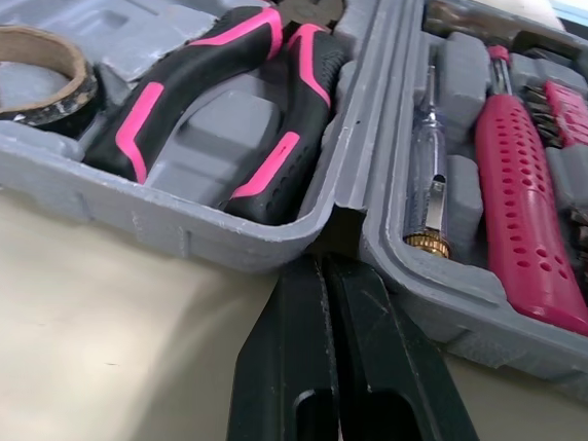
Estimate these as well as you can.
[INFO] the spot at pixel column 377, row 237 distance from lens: 8.4cm
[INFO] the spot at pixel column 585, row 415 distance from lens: 9.9cm
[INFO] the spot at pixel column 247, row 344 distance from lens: 6.7cm
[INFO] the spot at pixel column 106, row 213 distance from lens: 8.8cm
